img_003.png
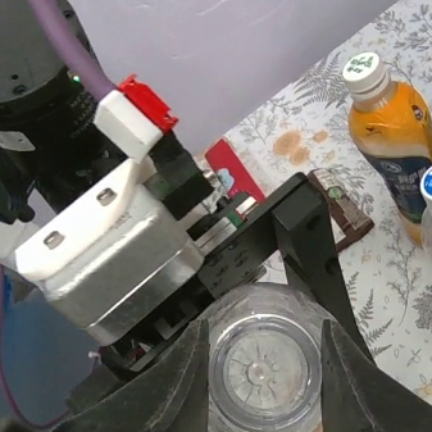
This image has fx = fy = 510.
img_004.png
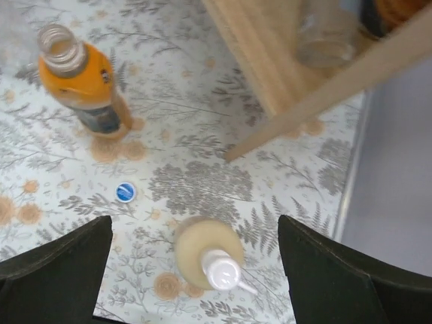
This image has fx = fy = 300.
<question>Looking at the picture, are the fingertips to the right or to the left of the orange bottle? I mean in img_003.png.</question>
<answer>Left</answer>
